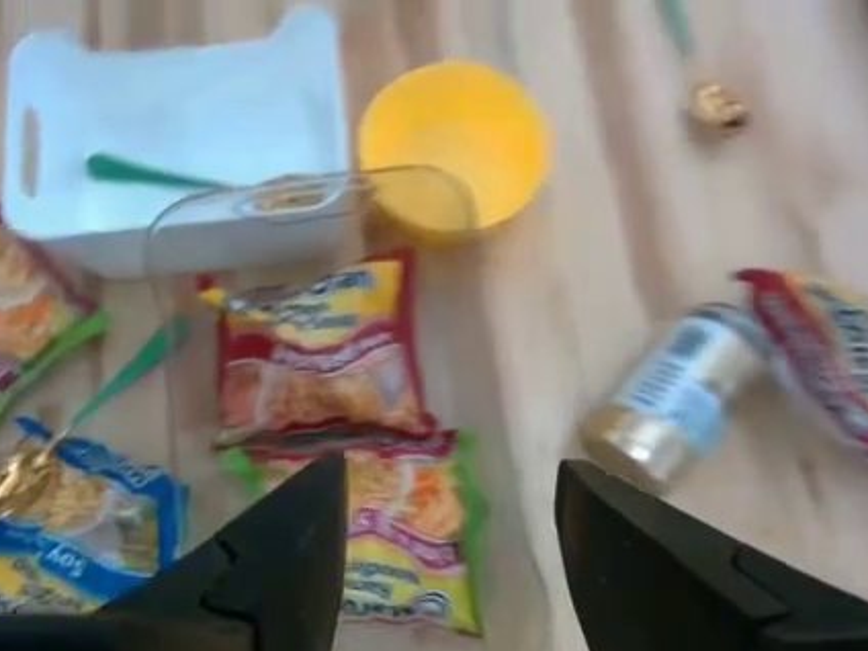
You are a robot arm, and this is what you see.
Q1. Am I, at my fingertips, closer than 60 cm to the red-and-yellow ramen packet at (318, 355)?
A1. yep

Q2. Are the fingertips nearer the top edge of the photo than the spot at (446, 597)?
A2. yep

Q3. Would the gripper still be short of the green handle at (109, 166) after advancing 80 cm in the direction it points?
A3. nope

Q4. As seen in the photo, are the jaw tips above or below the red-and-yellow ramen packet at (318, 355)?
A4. below

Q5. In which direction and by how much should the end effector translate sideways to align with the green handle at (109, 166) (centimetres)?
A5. left 21

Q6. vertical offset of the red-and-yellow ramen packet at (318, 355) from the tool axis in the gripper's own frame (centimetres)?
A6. down 6

